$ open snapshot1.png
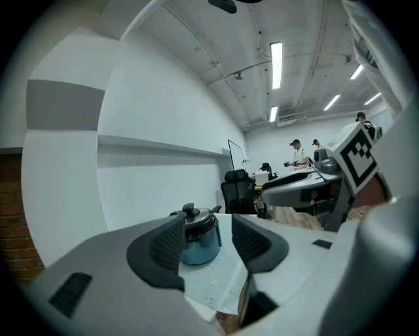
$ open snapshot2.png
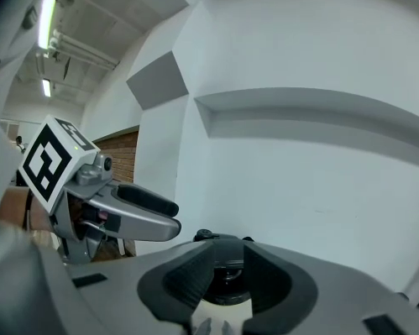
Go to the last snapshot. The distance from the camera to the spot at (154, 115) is 68 cm.
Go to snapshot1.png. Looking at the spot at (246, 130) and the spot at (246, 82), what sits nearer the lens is the spot at (246, 82).
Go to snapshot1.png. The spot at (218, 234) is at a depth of 43 cm.
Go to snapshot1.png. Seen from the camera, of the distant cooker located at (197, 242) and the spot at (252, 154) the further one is the spot at (252, 154).
